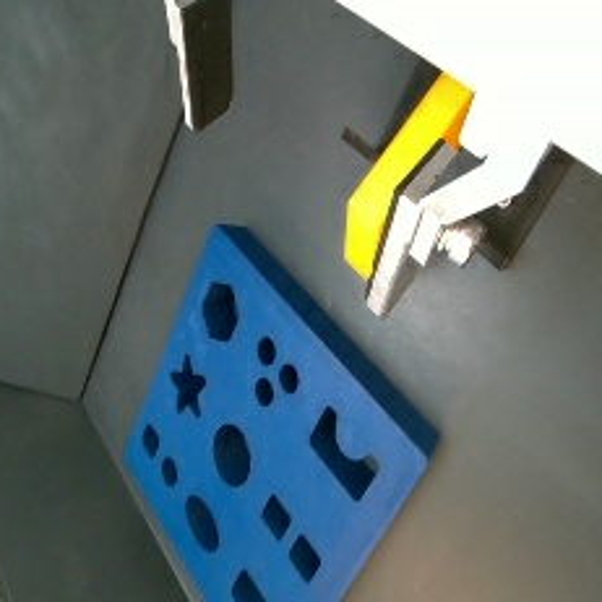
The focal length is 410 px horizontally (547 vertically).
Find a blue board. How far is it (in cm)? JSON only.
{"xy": [272, 454], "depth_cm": 34.4}
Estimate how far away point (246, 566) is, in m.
0.359
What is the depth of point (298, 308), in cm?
33.9
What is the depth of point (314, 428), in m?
0.323
